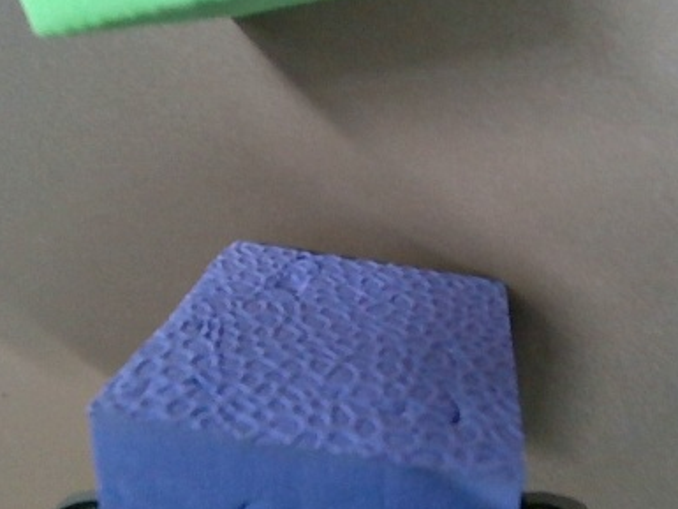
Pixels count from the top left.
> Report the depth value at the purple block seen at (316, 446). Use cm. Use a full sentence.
The purple block seen at (316, 446) lies at roughly 9.0 cm from the camera.
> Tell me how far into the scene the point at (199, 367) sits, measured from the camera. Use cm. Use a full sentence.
From the lens, the point at (199, 367) is about 10.4 cm away.
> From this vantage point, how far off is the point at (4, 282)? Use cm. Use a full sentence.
The point at (4, 282) appears at a camera distance of 18.2 cm.
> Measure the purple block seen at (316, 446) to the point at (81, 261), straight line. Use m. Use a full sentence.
The real-world distance between the purple block seen at (316, 446) and the point at (81, 261) is approximately 0.104 m.
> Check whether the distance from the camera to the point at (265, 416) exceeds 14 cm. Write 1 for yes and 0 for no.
0
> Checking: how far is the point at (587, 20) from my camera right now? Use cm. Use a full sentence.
The point at (587, 20) has a depth from the camera of 12.0 cm.
